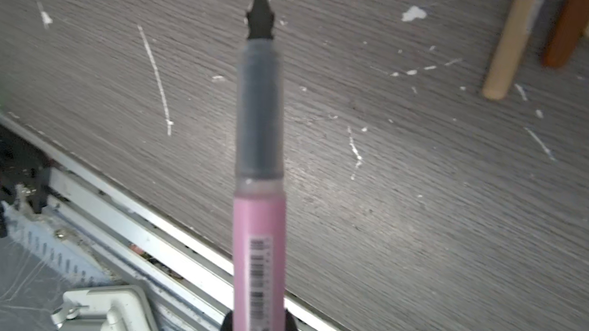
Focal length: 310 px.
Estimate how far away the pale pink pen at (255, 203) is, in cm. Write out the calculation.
Real span ≈ 1.1 cm
Opposite edges: (233, 203), (285, 204)
Span in the image = √((285 − 233)² + (204 − 203)²) = 52 px
Distance from the camera = focal length × real span ÷ span in the image = 310 × 1.1 ÷ 52 = 6.6 cm
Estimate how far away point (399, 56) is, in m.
0.171
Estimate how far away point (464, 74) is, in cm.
16.3
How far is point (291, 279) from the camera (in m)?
0.231
